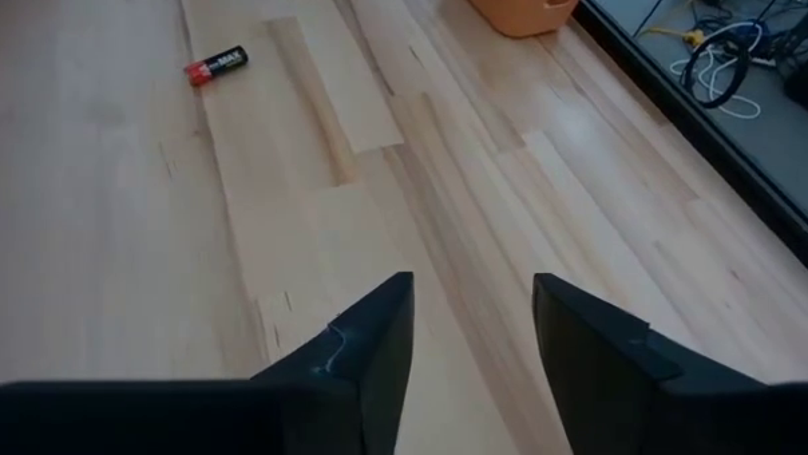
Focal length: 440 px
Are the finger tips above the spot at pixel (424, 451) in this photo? Yes.
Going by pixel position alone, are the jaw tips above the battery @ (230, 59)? No.
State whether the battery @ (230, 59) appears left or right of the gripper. Left.
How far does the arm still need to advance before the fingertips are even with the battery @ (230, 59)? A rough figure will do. Around 27cm.
